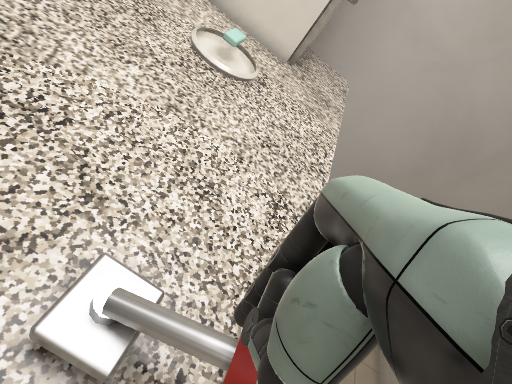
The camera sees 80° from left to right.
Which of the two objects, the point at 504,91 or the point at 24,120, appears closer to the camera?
the point at 24,120

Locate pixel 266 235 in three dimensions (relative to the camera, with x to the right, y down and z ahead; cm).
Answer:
(1.3, 5.5, 38.7)

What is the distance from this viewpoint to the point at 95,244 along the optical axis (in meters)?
0.267

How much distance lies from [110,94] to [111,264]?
242 mm

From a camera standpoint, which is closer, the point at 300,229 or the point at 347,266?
the point at 347,266

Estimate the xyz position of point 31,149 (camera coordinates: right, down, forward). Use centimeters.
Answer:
(-21.0, -4.0, 28.6)

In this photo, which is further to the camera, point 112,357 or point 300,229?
point 112,357

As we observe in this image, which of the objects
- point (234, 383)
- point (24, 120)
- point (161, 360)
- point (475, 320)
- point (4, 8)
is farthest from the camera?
point (4, 8)

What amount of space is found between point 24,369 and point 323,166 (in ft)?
1.633

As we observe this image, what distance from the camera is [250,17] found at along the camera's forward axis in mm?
754

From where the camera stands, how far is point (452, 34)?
3.581 ft

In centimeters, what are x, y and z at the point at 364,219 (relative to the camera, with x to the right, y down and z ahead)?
(3.3, 0.8, 9.1)

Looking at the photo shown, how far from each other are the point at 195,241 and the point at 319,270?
0.251 meters

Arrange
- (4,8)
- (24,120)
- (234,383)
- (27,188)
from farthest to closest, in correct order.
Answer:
(4,8)
(24,120)
(27,188)
(234,383)

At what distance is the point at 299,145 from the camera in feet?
1.884

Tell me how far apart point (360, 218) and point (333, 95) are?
83.0 centimetres

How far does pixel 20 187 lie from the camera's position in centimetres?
26.1

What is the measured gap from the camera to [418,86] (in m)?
1.218

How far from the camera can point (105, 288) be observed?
0.692ft

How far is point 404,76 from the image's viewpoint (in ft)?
3.978

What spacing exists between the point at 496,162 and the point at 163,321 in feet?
5.085

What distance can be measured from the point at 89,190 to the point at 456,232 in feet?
1.003

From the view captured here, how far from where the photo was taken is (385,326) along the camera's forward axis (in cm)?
6.7
